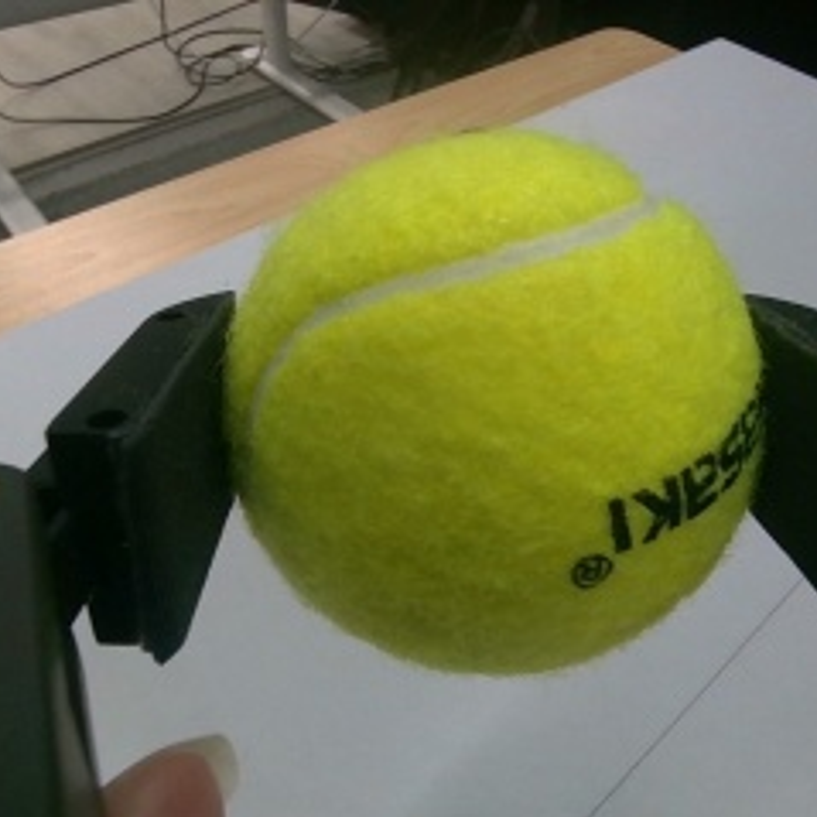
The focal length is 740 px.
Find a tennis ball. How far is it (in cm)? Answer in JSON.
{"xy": [493, 353], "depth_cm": 7.7}
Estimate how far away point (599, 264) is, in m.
0.079
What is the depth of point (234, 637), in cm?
23.7
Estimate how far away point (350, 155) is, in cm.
49.0
